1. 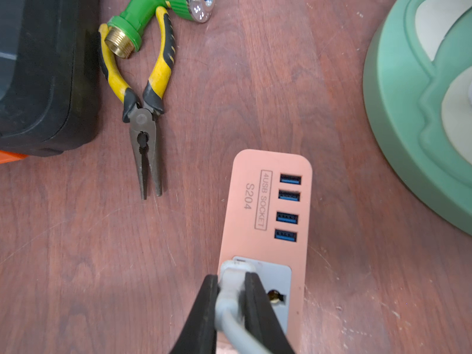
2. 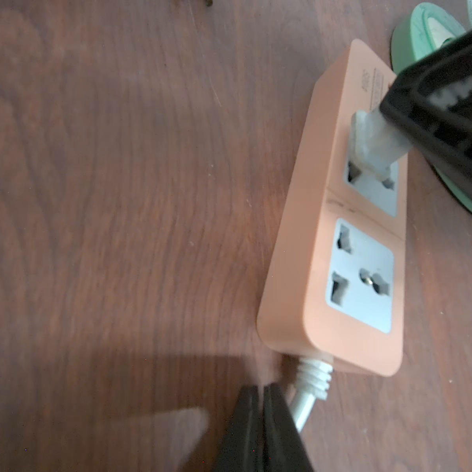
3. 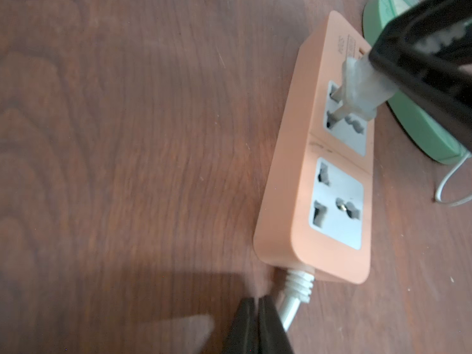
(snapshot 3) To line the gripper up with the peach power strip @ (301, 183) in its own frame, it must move 0.05 metres up.
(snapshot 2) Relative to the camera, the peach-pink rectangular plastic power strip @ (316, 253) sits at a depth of 0.09 metres.
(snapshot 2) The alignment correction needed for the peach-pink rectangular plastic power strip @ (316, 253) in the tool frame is 0.02 metres to the right and 0.04 metres up.
